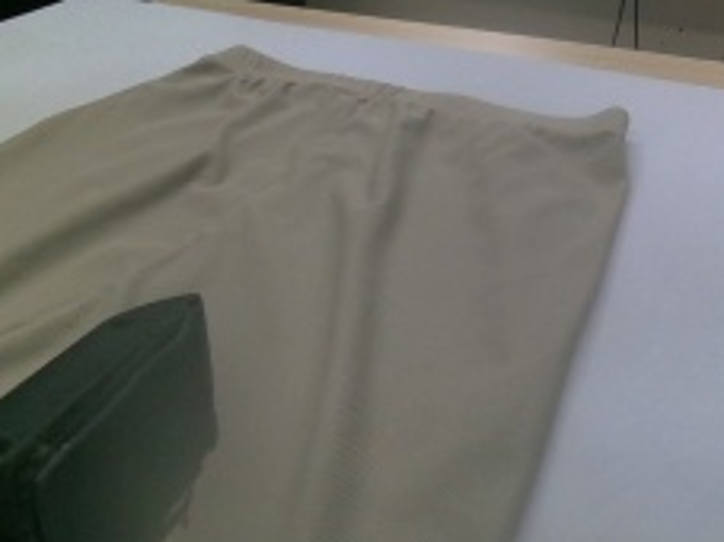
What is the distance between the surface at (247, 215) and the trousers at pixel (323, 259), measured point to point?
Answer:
approx 52 mm
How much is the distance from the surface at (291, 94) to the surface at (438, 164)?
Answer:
I get 121 mm.
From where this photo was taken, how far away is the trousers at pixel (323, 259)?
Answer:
Roughly 276 mm from the viewpoint.
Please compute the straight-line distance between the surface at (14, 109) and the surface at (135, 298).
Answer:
approx 237 mm
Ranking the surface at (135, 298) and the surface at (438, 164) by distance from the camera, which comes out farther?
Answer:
Looks like the surface at (438, 164).
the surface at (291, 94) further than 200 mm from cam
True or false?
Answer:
true
